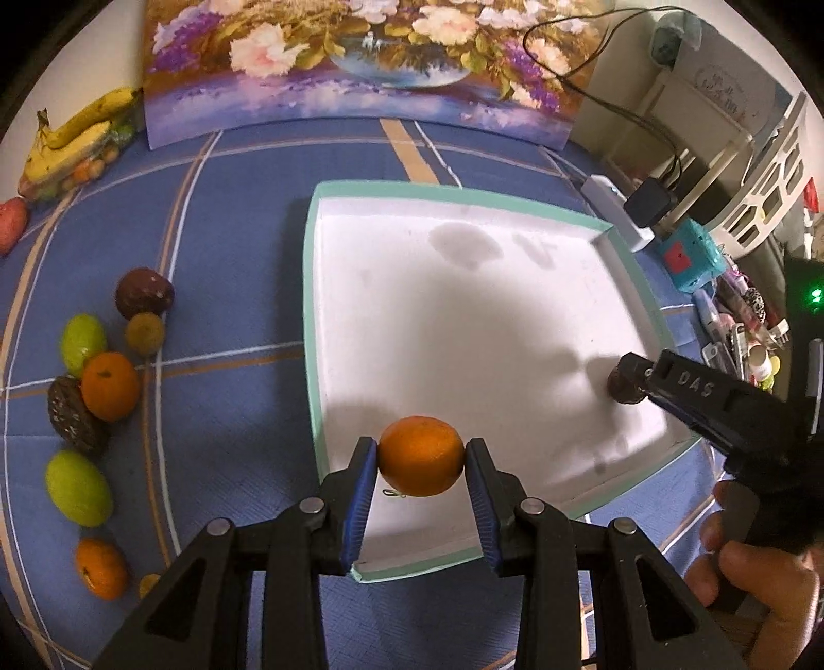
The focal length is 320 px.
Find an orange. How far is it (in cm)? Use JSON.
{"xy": [418, 450], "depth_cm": 10.7}
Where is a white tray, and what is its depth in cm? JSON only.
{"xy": [484, 313], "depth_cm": 20.6}
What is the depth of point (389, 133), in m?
0.28
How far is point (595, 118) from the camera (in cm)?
39.9
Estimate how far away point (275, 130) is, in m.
0.25
